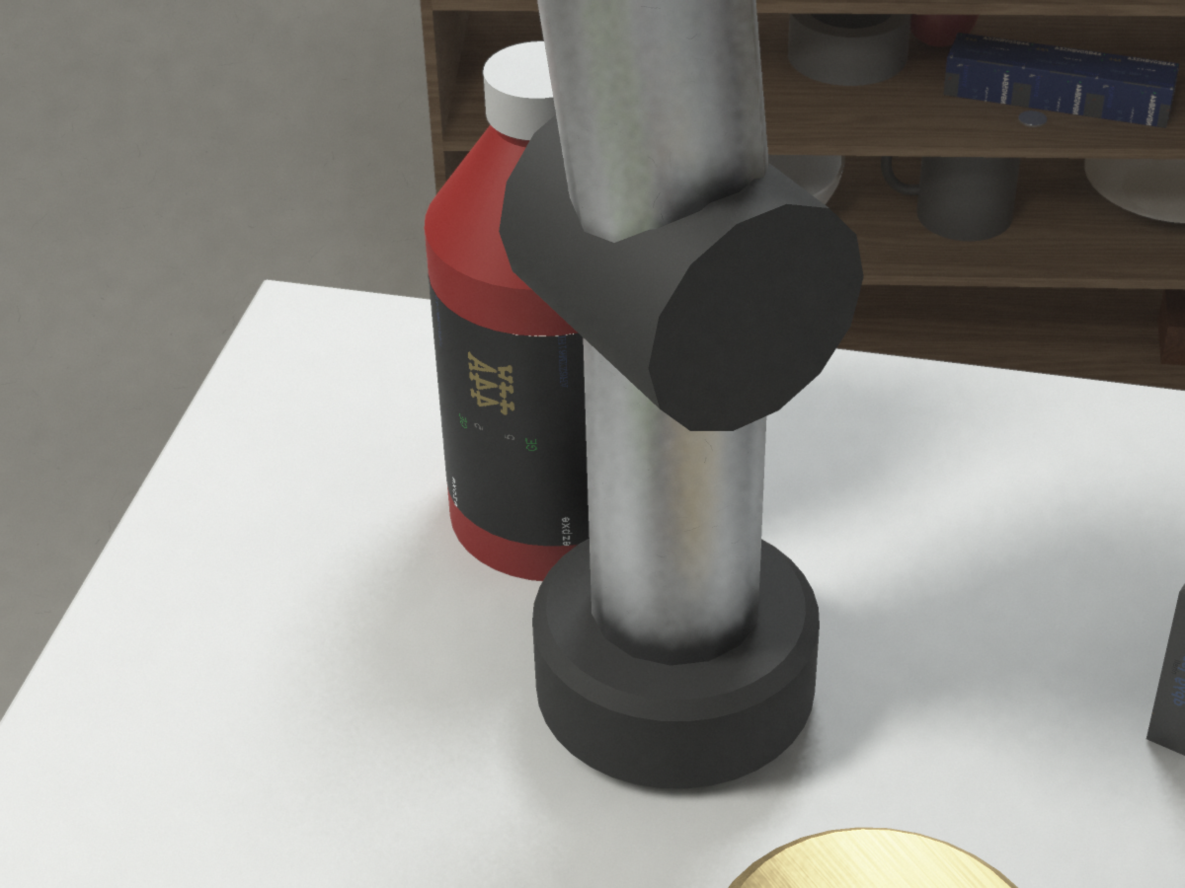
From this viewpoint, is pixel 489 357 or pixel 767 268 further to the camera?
pixel 489 357

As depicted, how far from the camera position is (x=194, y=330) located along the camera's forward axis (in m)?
2.26

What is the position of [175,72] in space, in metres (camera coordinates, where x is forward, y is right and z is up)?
(2.691, -0.543, 0.484)

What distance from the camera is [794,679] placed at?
0.56 metres

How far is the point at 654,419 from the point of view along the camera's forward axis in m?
0.50

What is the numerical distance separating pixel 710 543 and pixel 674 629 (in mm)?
31

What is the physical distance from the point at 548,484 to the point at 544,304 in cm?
6.5

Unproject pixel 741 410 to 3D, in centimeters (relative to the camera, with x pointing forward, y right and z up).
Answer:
(48.8, 3.5, 0.8)

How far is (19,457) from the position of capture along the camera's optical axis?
2.10 metres

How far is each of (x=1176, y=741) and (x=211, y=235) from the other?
1957 mm

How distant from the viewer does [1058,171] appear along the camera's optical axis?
1961 mm

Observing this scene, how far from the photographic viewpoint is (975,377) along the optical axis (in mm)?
701

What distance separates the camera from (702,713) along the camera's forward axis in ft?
1.78

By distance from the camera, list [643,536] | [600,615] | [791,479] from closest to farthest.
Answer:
[643,536]
[600,615]
[791,479]

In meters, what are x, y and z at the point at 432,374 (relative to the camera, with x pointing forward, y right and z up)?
(0.709, -0.055, 0.024)

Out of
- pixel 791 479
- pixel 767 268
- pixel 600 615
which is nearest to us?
pixel 767 268

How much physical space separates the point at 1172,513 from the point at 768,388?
0.21 m

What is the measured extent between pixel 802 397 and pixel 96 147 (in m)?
2.01

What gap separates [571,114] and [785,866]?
18.9cm

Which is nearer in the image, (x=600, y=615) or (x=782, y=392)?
(x=782, y=392)

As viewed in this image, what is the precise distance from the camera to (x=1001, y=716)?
0.58m

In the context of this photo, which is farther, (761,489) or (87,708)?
(87,708)

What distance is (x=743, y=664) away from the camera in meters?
0.55
